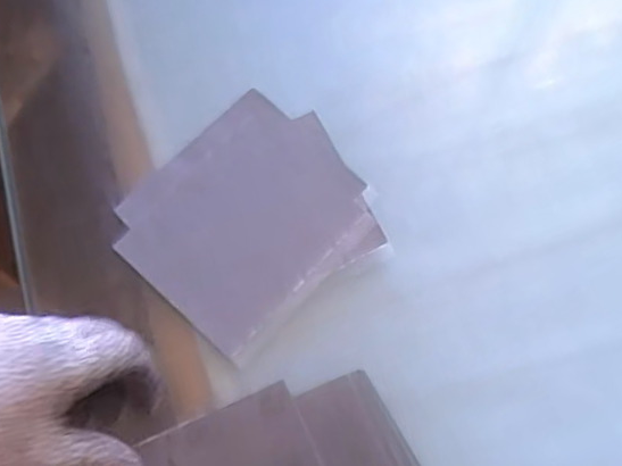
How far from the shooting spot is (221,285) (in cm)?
44.0

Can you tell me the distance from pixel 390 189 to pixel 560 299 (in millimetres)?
124

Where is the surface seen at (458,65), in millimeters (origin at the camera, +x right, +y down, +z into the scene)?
(101, -114, 501)

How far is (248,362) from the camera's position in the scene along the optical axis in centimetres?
42.5

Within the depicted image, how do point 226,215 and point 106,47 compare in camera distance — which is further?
point 106,47

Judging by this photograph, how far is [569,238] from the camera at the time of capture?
46.2 centimetres

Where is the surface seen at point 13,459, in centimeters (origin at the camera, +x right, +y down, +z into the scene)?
(-13.5, 10.2, 33.5)

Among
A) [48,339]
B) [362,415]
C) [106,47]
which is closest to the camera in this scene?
[48,339]

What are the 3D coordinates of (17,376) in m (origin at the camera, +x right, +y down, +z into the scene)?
(-0.132, 0.065, 0.333)

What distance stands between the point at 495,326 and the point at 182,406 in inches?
7.51

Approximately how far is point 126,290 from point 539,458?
262mm

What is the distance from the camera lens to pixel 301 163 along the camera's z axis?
47.3 centimetres

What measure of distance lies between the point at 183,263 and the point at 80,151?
0.110m

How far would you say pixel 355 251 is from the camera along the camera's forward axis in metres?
0.446

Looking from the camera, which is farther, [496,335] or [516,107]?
[516,107]

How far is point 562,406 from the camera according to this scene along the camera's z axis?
428 mm

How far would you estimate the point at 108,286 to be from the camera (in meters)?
0.452

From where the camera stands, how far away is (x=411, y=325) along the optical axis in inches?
17.35

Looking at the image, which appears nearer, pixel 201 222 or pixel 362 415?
pixel 362 415

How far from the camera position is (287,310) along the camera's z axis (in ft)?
1.432

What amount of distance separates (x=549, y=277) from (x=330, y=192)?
14.5cm

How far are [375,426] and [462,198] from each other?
0.513 feet

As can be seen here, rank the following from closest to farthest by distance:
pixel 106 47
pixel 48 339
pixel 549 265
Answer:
1. pixel 48 339
2. pixel 549 265
3. pixel 106 47
